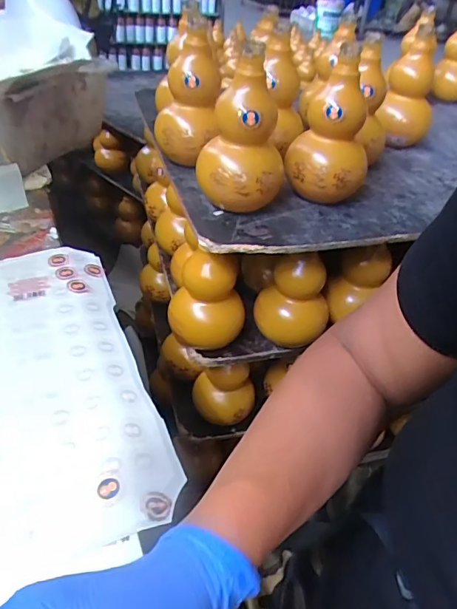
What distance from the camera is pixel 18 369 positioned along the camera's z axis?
448 mm

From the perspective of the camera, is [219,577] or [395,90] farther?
[395,90]

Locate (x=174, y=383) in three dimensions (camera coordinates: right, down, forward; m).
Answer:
(-0.092, 0.135, 0.801)

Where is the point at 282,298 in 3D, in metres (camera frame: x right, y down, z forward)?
(0.073, -0.007, 0.629)

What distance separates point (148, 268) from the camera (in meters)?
0.968

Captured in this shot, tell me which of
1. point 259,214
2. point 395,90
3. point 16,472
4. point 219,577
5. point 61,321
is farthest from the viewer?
point 395,90

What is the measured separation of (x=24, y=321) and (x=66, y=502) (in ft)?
0.716

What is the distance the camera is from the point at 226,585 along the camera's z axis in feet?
0.685

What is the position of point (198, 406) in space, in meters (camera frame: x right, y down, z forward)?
(-0.050, 0.170, 0.777)

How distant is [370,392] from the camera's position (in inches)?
12.85

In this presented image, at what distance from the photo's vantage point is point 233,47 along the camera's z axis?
5.216 ft

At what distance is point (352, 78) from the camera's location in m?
0.517

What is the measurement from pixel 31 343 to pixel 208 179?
262 mm

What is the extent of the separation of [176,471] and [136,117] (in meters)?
1.185

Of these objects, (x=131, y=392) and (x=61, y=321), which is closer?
(x=131, y=392)

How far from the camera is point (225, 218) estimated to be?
54.8cm

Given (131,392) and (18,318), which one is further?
(18,318)

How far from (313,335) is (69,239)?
100.1 cm

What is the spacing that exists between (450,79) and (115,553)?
3.460 ft

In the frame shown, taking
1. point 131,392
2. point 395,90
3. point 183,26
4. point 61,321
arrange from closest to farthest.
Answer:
point 131,392 → point 61,321 → point 183,26 → point 395,90

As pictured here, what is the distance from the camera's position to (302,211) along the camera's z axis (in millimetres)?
583

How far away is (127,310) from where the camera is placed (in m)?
1.401

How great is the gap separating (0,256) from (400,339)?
51.1 cm
